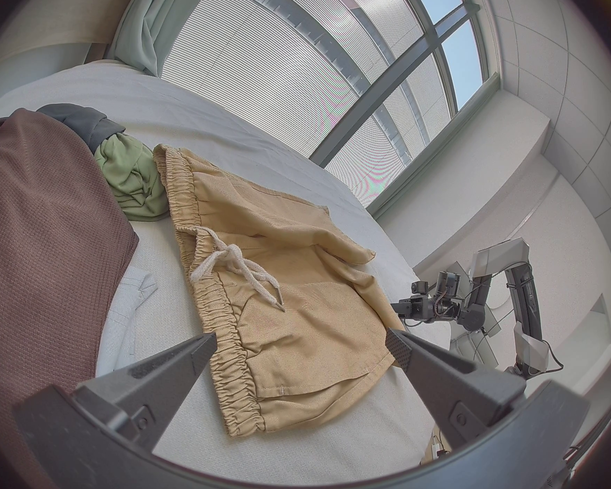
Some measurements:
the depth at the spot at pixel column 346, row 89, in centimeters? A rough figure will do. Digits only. 108
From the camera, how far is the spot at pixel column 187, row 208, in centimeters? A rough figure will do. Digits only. 16
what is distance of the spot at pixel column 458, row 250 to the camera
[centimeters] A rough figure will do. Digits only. 197
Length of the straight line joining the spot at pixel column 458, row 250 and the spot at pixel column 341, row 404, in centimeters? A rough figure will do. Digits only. 271
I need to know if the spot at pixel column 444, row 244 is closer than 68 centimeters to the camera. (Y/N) N.
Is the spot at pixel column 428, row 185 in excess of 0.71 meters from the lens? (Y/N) Y.
